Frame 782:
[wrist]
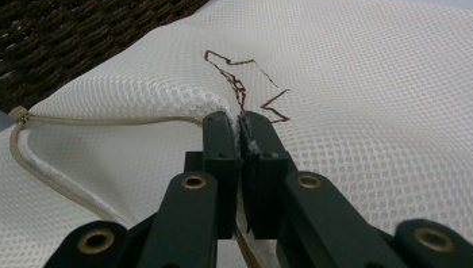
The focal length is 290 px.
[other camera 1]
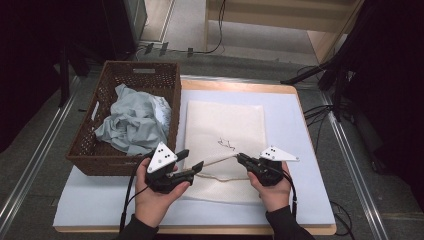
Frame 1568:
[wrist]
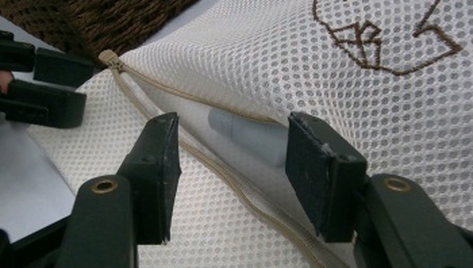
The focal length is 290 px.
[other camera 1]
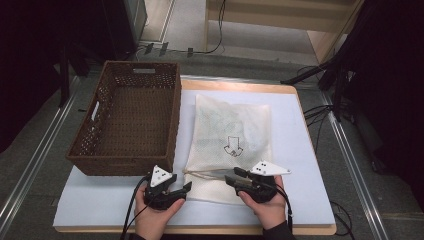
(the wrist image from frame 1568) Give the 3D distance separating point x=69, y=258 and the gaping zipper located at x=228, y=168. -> Approximately 12.0cm
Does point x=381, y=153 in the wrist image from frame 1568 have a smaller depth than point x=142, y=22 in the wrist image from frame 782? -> Yes
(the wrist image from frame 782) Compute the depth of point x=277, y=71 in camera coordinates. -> Approximately 23.9cm
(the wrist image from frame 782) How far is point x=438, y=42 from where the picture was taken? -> Approximately 23.7cm
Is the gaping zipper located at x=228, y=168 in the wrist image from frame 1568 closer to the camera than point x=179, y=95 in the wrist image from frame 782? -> No
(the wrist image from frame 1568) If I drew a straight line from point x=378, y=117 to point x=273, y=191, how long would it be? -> Approximately 5.8cm
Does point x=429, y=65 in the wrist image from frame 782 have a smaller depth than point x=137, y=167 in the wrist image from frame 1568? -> No
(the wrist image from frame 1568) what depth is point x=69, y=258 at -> Approximately 4.8cm
